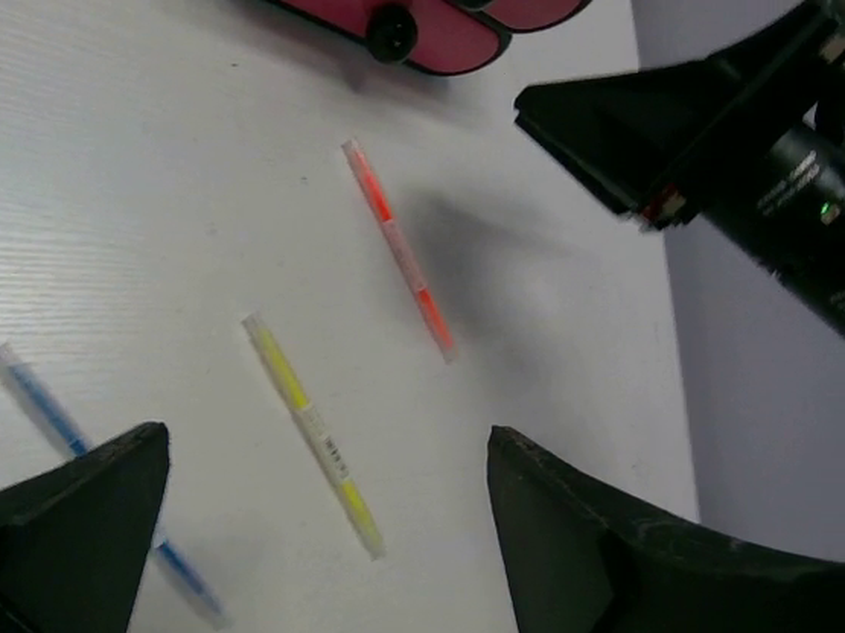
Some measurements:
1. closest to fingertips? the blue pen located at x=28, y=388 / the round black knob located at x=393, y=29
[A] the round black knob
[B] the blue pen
[B]
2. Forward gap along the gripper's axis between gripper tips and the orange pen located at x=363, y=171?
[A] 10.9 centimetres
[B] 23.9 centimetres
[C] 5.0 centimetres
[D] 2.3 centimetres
[B]
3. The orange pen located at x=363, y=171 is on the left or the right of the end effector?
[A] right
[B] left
[A]
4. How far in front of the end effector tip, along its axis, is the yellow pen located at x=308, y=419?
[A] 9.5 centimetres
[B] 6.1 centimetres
[A]
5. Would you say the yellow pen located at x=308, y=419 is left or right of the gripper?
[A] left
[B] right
[A]
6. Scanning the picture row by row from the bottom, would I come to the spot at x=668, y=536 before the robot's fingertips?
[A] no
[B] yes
[B]
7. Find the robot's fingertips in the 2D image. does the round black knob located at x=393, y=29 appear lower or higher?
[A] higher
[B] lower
[A]
